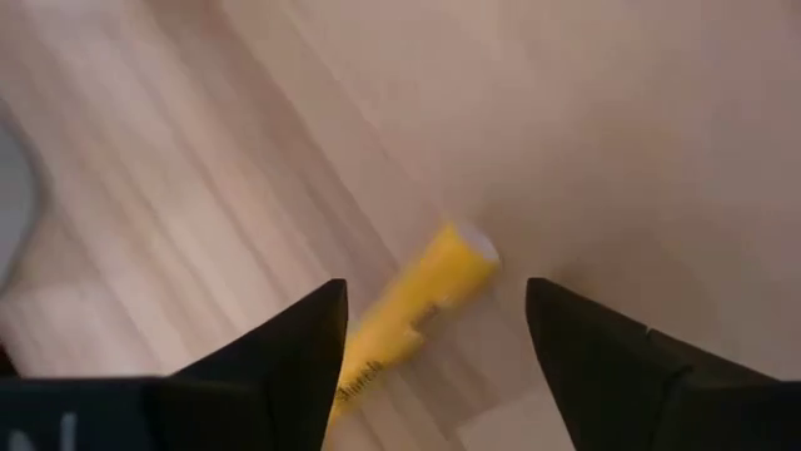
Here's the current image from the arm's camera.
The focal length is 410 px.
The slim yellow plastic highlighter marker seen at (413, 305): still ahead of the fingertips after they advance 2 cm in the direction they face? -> No
